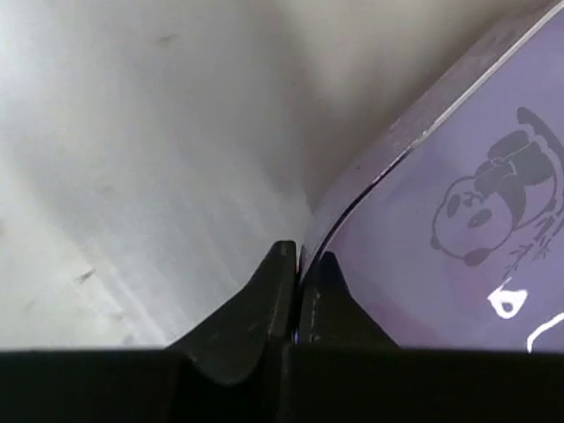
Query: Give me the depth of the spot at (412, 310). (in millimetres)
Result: 183 millimeters
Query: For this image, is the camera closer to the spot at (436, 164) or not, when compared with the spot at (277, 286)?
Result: nope
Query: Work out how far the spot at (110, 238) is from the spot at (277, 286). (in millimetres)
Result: 67 millimeters
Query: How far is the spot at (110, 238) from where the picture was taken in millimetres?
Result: 159 millimeters
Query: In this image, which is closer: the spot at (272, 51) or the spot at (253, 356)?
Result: the spot at (253, 356)
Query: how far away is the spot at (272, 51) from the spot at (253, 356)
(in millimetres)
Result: 88 millimeters
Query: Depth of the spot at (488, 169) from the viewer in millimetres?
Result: 163 millimeters
